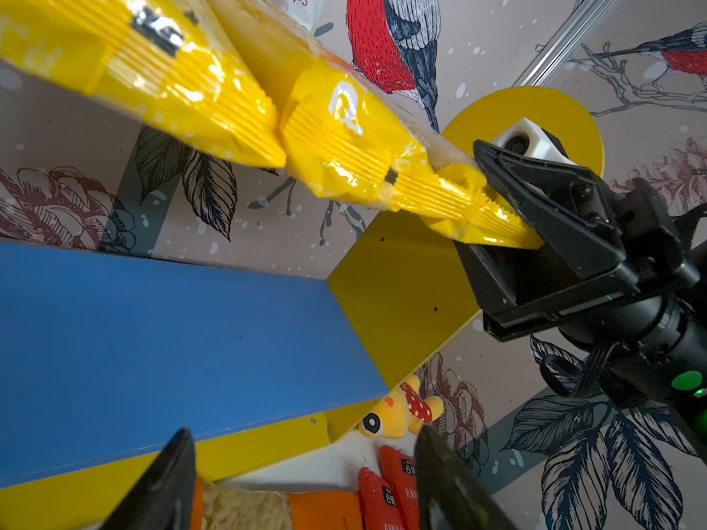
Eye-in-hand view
**Question:** Measure the straight-line distance from the surface at [290, 128] to the surface at [63, 185]. Roughly is fine.
**Answer:** About 22 inches.

**Question:** How far back from the lens is the surface at [355, 134]? Roughly is fine.
**Answer:** About 4 inches.

**Question:** In terms of distance to the camera, which is greater: the surface at [290, 128] or the surface at [578, 96]?
**Answer:** The surface at [578, 96].

